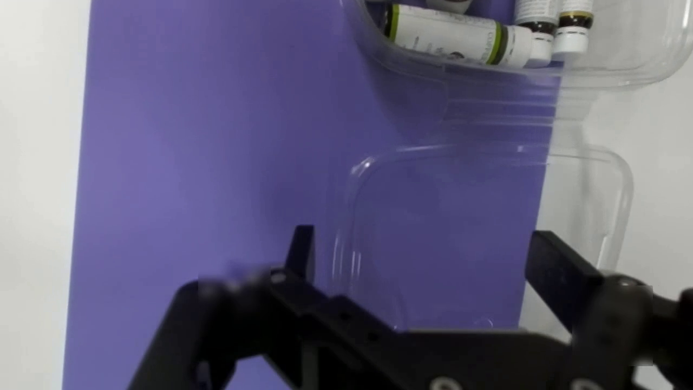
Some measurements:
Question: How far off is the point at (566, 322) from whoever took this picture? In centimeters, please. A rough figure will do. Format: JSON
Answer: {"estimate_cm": 13}

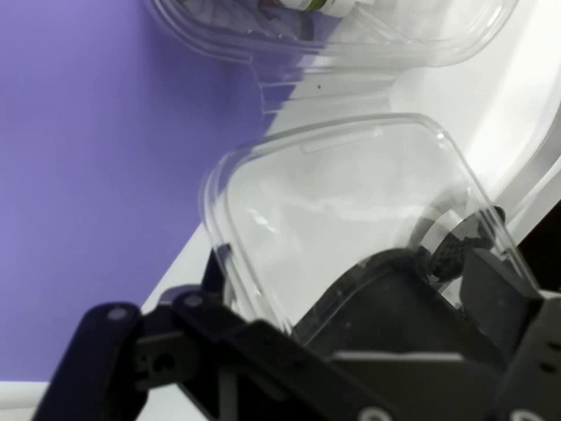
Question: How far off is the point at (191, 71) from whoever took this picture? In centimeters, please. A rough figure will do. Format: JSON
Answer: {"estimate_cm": 21}

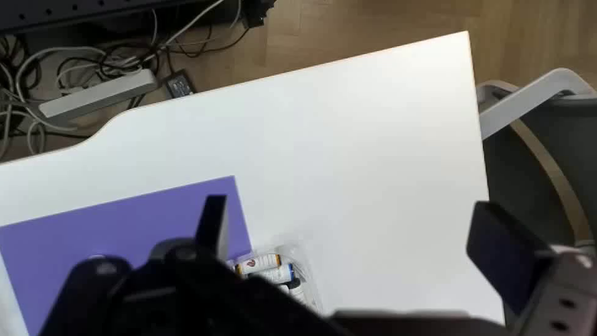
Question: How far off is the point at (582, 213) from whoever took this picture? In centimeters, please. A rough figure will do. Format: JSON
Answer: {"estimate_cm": 99}

